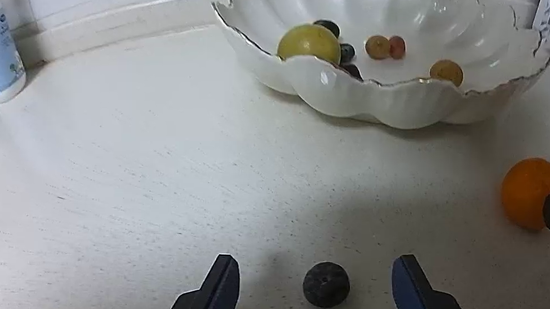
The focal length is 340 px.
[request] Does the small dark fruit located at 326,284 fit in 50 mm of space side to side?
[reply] Yes
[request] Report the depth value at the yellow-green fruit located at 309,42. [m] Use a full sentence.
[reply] Relative to the camera, the yellow-green fruit located at 309,42 sits at a depth of 0.233 m.
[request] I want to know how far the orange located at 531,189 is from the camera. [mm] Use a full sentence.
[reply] Relative to the camera, the orange located at 531,189 sits at a depth of 170 mm.
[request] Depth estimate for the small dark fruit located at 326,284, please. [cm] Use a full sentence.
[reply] The small dark fruit located at 326,284 is at a depth of 14.9 cm.
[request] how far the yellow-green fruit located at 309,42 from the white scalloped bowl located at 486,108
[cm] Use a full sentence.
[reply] The yellow-green fruit located at 309,42 and the white scalloped bowl located at 486,108 are 13.0 cm apart.
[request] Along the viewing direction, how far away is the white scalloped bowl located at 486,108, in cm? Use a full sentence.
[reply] The white scalloped bowl located at 486,108 has a depth from the camera of 19.7 cm.
